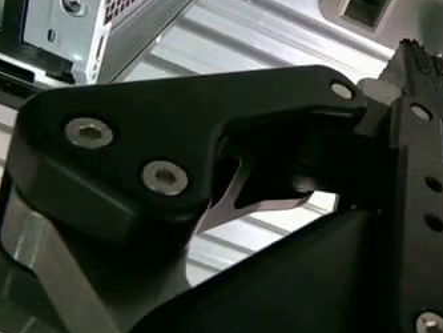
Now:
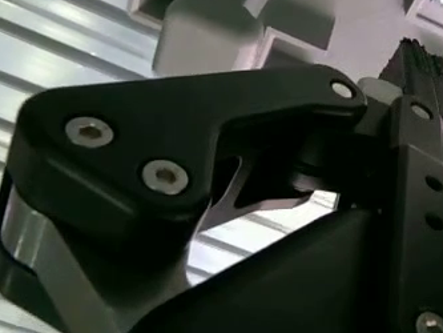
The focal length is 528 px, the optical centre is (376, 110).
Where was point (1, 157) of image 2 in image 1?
hidden
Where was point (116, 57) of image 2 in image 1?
[290, 56]
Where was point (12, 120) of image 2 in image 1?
hidden
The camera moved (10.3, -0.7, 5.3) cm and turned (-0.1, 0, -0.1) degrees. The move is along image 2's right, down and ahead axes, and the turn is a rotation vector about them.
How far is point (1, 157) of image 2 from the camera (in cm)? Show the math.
In image 1: hidden, so can't triangulate
Depth by eye ≈ 38.2 cm
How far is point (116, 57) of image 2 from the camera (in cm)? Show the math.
In image 1: (290, 56)
Lens distortion: small
With the camera's turn undone = (290, 56) rotated by (0.1, 0, 0.1) degrees = (290, 55)
Parallax in x = 290 - 116 = 174 px
Pixels from centre = 290 - 376 = -86 px
Depth = (focal length · move right - pixels from centre · move ahead) / parallax = (528 · 10.3 - (-86) · 5.3) / 174 = (5438.4 - (-455.8)) / 174 = 5894.2 / 174 = 33.9 cm
